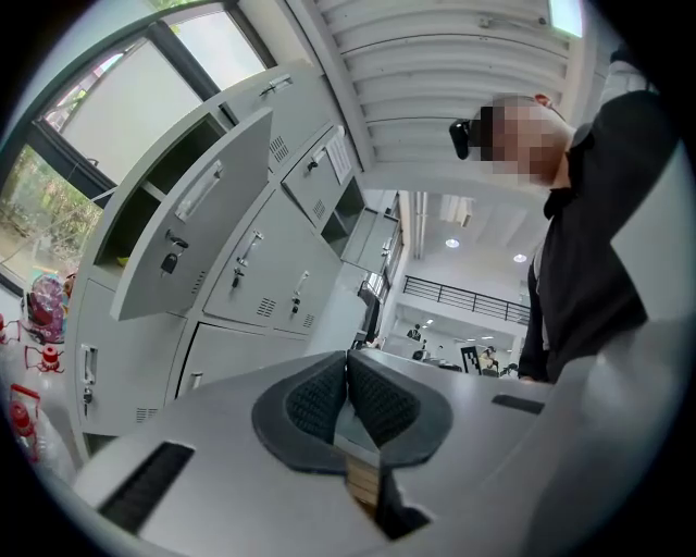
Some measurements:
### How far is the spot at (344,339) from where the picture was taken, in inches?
about 44.8 inches

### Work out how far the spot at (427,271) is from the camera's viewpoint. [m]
about 5.582 meters

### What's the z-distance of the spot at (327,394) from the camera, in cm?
about 8.4 centimeters

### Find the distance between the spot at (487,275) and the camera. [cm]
about 492.5 centimeters

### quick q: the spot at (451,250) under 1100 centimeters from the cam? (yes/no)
yes

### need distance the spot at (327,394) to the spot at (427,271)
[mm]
about 6239 millimeters

